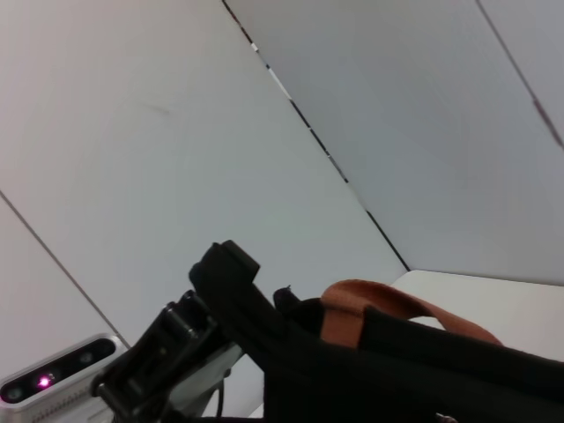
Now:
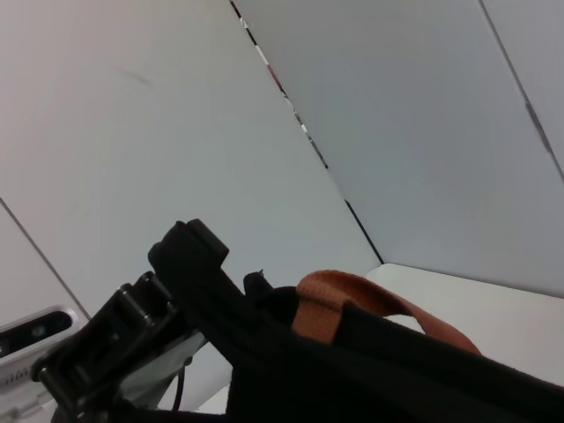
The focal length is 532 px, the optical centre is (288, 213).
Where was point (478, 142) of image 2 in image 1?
[490, 142]
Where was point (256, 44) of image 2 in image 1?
[268, 67]
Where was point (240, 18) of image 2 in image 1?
[251, 43]
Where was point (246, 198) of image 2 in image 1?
[268, 215]
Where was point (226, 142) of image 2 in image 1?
[245, 162]
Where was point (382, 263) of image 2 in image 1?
[407, 269]
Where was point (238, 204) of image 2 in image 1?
[261, 221]
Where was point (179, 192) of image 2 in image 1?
[203, 214]
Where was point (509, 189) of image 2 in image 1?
[526, 185]
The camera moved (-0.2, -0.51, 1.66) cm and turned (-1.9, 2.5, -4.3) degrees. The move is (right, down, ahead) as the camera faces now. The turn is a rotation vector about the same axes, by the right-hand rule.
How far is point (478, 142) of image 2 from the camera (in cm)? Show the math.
In image 1: (490, 142)
Lens distortion: small
With the camera's turn undone = (490, 142) rotated by (1.9, -2.5, 4.3) degrees = (470, 140)
Parallax in x = 470 - 478 = -8 px, too small to triangulate
Depth ≈ 51.2 cm
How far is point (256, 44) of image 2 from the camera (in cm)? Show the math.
In image 1: (268, 67)
Lens distortion: small
With the camera's turn undone = (268, 67) rotated by (1.9, -2.5, 4.3) degrees = (256, 46)
Parallax in y = 46 - 44 = 2 px, too small to triangulate
Depth ≈ 76.4 cm
